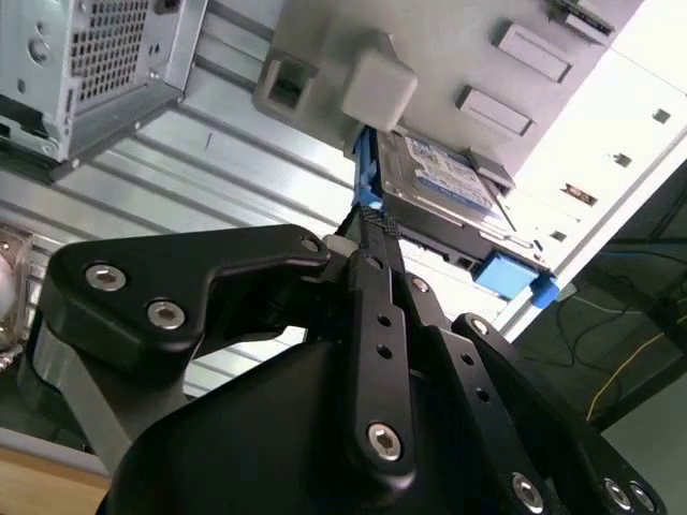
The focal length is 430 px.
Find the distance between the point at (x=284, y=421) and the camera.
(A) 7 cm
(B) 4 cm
(A) 7 cm
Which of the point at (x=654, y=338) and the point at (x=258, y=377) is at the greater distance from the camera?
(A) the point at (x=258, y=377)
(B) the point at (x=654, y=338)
(B) the point at (x=654, y=338)
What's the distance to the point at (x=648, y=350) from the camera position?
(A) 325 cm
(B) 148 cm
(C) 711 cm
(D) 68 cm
(B) 148 cm
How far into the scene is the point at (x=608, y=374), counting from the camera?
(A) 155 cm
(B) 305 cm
(A) 155 cm
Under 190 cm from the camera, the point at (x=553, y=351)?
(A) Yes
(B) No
(A) Yes
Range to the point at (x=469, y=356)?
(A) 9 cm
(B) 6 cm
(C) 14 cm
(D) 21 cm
(A) 9 cm
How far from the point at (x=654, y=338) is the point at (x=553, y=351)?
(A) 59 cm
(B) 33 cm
(B) 33 cm
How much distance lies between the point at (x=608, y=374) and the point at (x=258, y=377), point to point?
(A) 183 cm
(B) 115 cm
(A) 183 cm
